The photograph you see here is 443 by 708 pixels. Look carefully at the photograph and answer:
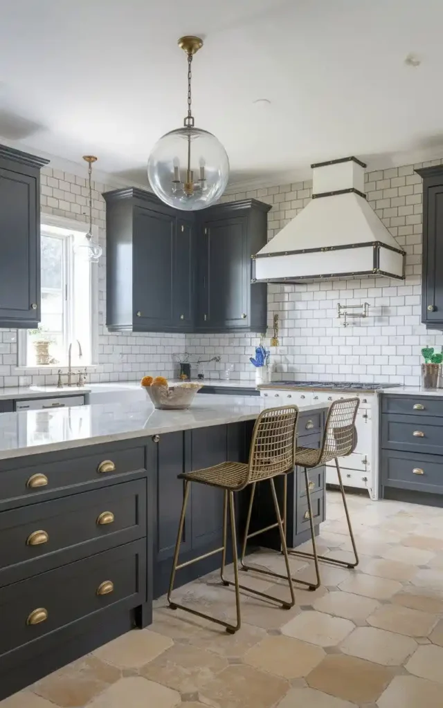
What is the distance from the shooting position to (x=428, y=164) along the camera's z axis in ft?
17.9

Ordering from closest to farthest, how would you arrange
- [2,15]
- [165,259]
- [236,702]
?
[236,702], [2,15], [165,259]

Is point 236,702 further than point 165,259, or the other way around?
point 165,259

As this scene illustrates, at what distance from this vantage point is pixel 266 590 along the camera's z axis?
312 centimetres

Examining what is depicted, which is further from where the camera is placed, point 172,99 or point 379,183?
point 379,183

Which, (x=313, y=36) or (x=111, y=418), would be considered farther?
(x=313, y=36)

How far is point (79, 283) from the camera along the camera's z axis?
19.8ft

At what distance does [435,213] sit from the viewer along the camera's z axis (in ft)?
16.6

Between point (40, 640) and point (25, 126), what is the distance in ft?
13.4

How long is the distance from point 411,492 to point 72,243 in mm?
3933

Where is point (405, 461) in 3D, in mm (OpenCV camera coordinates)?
(1529, 896, 5000)

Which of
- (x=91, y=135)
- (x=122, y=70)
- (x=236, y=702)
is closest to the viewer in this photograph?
(x=236, y=702)

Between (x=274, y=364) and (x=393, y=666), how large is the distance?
4.24 metres

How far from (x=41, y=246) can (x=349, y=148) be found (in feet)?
9.84

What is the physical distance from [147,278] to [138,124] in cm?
161

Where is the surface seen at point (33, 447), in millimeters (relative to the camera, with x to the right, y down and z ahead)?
(-677, 338, 2164)

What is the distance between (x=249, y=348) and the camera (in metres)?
6.66

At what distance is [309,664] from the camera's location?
2400 millimetres

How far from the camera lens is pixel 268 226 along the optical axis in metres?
6.48

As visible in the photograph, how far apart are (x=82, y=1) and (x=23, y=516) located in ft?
8.72

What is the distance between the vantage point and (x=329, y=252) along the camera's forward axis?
5.34m

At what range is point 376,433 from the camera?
5078mm

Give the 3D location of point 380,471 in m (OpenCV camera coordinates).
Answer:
(1.35, 1.00, 5.11)
